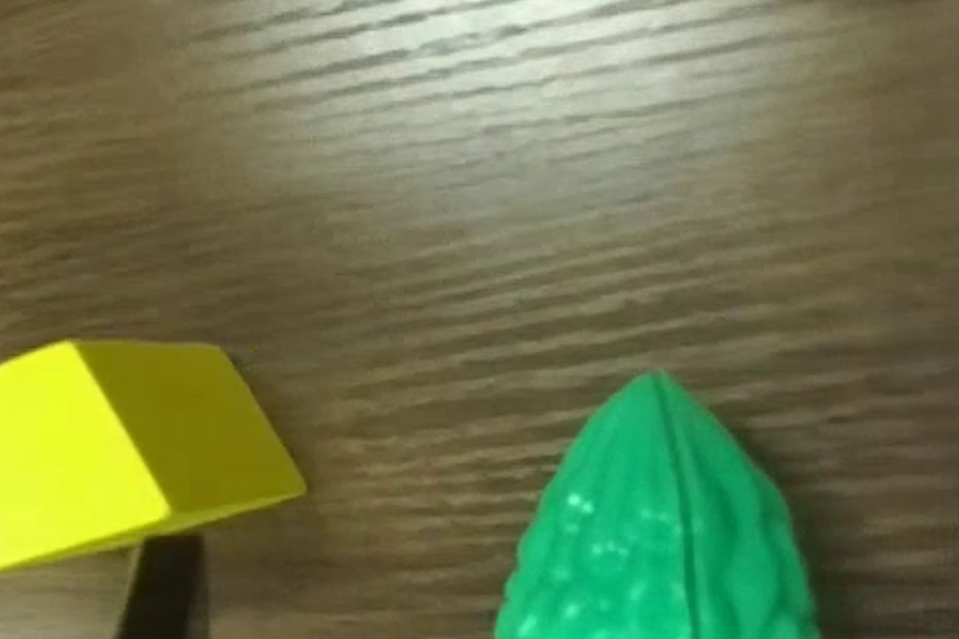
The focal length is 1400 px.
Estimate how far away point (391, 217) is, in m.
0.216
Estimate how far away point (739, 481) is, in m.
0.174
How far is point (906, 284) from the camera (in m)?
0.186
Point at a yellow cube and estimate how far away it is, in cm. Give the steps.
Position in the image: (100, 444)
Opposite edges: (51, 345), (111, 549)
Size in the image = sqrt((111 - 51)^2 + (549 - 345)^2) = 213 px
Physical size ≈ 2.9 cm
Distance = focal length * physical size / size in the image = 1400 * 2.9 / 213 = 19.1 cm
